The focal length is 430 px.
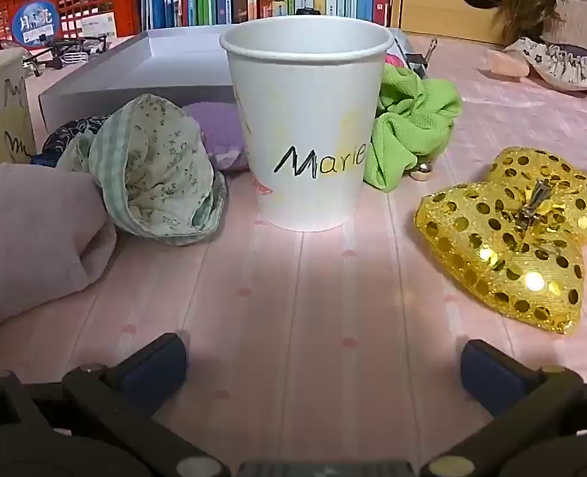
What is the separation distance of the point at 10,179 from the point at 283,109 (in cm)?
13.1

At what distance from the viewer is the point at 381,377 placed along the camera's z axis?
0.144 meters

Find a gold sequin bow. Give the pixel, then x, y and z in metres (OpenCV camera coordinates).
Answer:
(518, 230), at (0.092, -0.004, 0.162)

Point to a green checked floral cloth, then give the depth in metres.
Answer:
[152, 171], 0.181 metres

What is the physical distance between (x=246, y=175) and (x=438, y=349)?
147 mm

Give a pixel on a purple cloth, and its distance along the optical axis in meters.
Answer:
[216, 131], 0.228 meters

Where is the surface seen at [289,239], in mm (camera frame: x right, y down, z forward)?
(-2, 1, 204)

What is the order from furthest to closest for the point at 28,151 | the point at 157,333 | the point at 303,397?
the point at 28,151, the point at 157,333, the point at 303,397

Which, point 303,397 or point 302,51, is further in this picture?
point 302,51

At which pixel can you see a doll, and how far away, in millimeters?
(576, 14), 366 millimeters

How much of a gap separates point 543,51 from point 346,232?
39.2cm

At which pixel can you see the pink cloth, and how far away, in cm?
(35, 235), 16.4 cm

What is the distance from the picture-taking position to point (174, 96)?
0.932ft

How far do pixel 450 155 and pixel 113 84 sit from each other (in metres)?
0.329

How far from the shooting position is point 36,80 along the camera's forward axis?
18.17 inches

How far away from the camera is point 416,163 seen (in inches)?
9.40

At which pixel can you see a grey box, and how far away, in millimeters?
(146, 67), 433 millimeters

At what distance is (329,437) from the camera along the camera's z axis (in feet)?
0.419

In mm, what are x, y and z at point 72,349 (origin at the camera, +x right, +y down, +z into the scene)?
(-89, 44, 154)

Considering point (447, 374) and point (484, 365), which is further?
point (447, 374)

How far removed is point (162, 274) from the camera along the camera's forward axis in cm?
18.7

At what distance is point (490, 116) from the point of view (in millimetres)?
323

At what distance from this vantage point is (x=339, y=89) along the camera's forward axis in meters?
0.158
